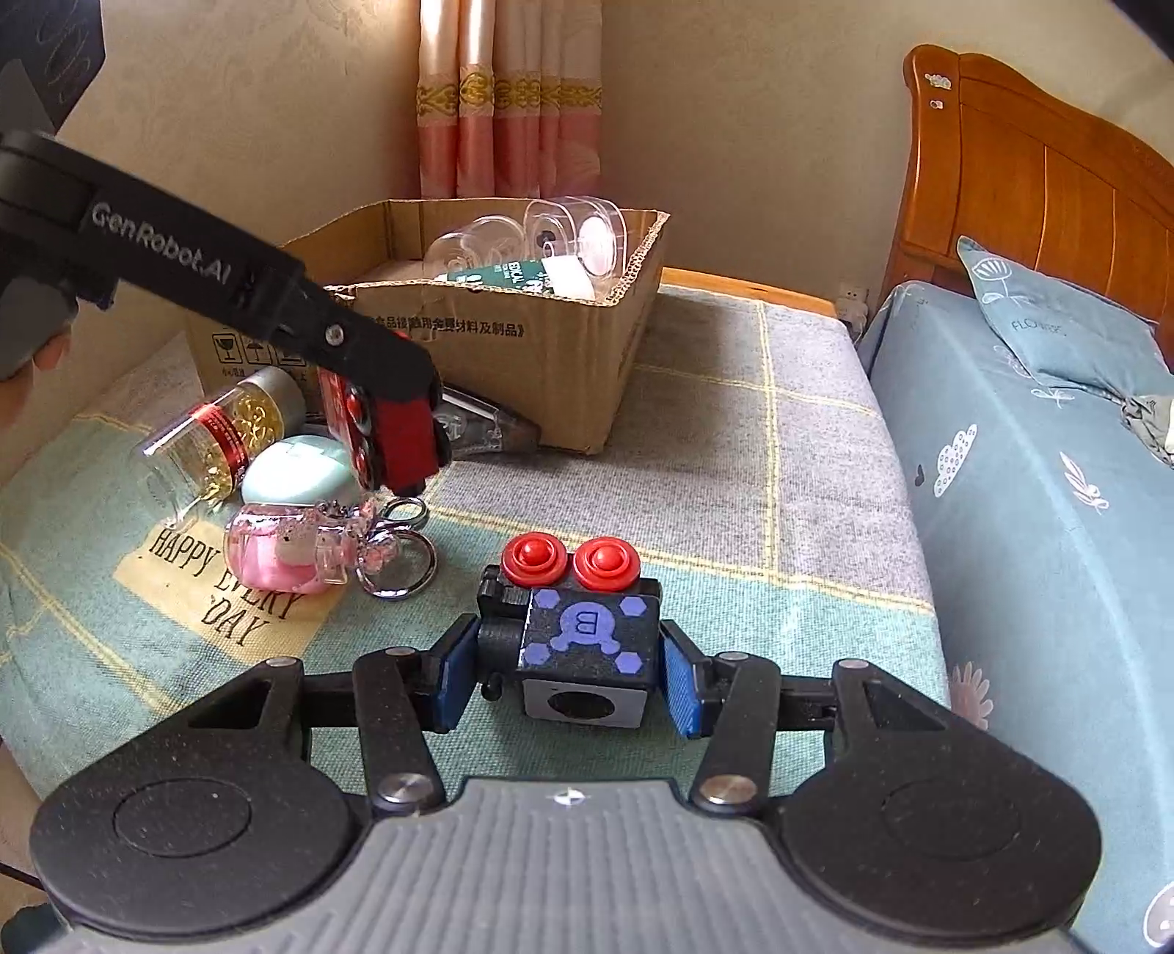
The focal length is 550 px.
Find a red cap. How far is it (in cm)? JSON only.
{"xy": [605, 561], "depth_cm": 14.1}
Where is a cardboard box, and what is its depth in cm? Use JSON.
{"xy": [556, 359], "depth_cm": 21.8}
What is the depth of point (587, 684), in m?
0.118
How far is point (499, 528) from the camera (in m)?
0.217
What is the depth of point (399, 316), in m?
0.220
